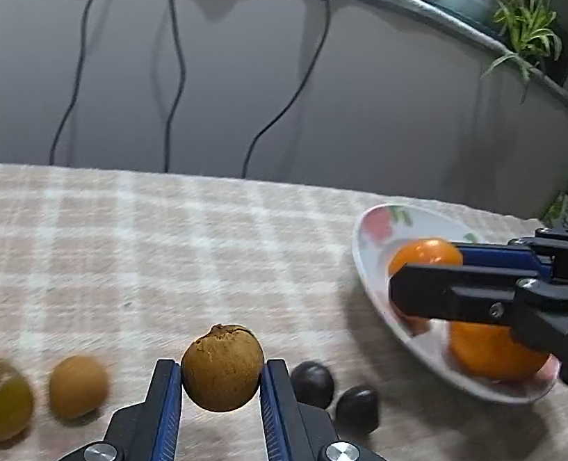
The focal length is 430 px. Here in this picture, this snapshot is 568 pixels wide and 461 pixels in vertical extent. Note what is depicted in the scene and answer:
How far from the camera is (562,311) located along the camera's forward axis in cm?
10.3

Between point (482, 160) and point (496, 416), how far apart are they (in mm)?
575

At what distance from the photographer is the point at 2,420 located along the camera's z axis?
0.12 m

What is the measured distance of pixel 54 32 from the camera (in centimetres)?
36.4

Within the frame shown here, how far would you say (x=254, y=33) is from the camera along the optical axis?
447 millimetres

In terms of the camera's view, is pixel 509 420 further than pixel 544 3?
No

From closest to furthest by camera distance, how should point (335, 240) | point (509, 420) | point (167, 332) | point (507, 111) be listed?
1. point (167, 332)
2. point (509, 420)
3. point (335, 240)
4. point (507, 111)

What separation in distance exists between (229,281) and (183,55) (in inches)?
11.96

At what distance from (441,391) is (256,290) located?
0.426ft

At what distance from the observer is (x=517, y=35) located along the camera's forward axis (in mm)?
446

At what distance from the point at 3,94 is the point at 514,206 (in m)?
0.92

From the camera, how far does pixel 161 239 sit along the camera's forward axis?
0.26 metres

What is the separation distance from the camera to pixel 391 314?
22.2 centimetres

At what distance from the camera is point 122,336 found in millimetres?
191

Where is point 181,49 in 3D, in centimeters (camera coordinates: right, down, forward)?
(-10.6, -20.1, 43.1)

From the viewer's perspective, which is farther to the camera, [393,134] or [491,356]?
[393,134]

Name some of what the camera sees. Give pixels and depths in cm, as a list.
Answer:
- brown fruit (222, 368): 11.3 cm

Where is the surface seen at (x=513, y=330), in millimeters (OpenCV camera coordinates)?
(73, 29, 118)
